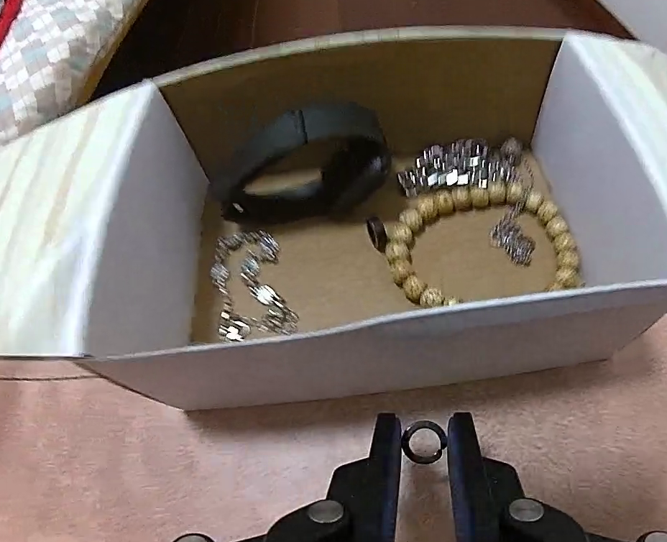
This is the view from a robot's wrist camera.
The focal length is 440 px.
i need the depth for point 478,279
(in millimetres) 175
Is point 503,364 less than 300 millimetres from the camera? yes
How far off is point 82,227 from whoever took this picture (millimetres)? 226
